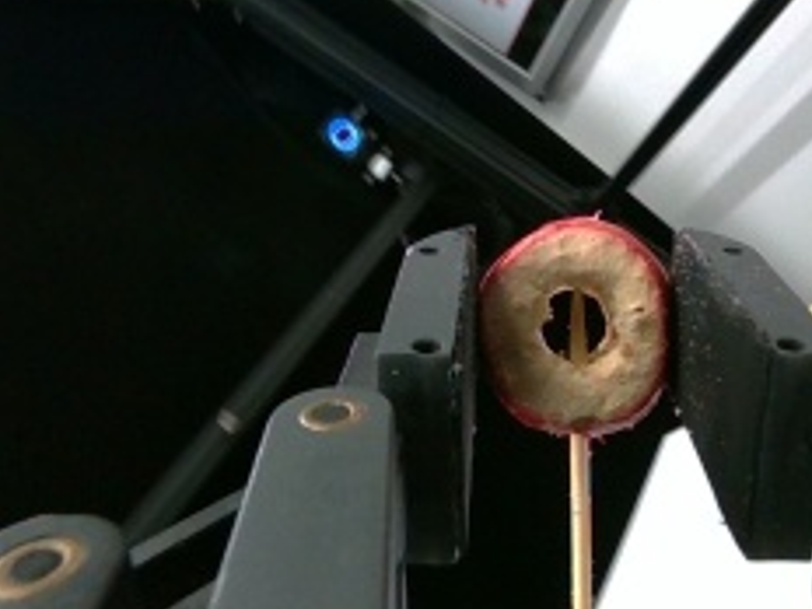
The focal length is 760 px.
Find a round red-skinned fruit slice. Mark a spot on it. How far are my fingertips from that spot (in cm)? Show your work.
Where the fingertips would meet: pixel (572, 299), depth ~ 11.2 cm
Round red-skinned fruit slice: pixel (579, 257), depth ~ 11.3 cm
Ahead = object depth - fingertip depth = 11.3 - 11.2 = 0.1 cm
Right of the fingertips ~ 0.1 cm
Down from the fingertips ~ -0.6 cm
Straight-line distance = sqrt(ahead**2 + right**2 + down**2) = sqrt(0.1**2 + 0.1**2 + (-0.6)**2) = 0.6 cm
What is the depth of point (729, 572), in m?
0.42
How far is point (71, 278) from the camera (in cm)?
133.9
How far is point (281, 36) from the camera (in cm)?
158.7
